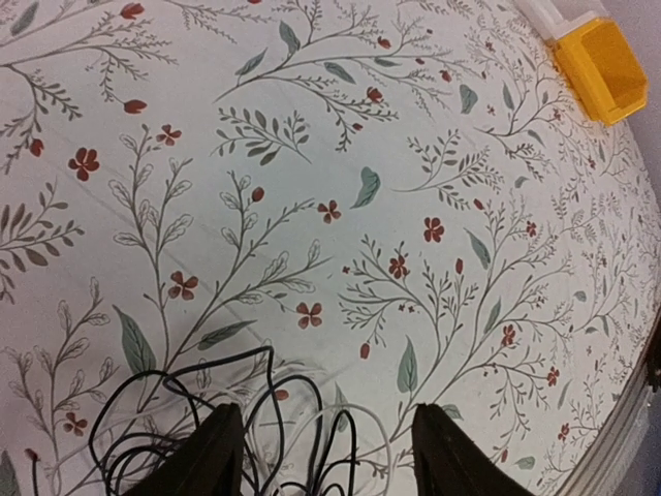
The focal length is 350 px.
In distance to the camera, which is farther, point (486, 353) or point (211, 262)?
point (486, 353)

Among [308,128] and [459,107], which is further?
[459,107]

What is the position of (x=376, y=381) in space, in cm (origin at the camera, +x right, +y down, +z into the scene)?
(2.6, 7.4, 17.7)

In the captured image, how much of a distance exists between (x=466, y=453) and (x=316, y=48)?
224 mm

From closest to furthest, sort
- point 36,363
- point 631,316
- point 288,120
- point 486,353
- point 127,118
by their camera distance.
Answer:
point 36,363, point 127,118, point 288,120, point 486,353, point 631,316

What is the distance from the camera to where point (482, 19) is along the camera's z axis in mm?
291

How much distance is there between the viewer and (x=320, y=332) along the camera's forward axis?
17.1cm

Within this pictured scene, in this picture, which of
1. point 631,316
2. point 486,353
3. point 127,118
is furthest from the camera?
point 631,316

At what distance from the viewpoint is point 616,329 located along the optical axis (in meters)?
0.289

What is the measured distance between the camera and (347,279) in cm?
18.2

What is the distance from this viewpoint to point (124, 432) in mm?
127

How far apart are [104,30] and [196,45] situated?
0.060 meters

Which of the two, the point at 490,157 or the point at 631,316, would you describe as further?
the point at 631,316

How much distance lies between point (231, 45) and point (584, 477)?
485 millimetres

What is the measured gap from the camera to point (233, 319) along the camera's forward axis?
15.7 centimetres

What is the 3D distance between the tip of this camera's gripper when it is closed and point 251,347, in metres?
0.073

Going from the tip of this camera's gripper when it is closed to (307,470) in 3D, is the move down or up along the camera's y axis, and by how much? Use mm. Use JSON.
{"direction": "down", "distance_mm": 64}

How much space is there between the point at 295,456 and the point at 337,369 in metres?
0.050

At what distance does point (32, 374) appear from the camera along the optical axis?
11.5cm

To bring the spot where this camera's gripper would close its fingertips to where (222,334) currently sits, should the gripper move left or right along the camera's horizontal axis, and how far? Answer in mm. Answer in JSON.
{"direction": "left", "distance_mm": 49}

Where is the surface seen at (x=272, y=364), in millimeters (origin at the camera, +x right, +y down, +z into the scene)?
(-26, 57, 159)

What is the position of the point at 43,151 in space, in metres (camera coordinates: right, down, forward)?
(-0.142, -0.046, 0.133)

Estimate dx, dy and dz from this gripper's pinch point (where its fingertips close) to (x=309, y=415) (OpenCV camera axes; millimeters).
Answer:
(-9, 34, 67)

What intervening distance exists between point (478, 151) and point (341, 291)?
153mm

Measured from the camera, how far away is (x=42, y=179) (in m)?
0.132

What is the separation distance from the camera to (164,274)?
149 millimetres

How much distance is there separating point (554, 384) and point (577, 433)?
0.261ft
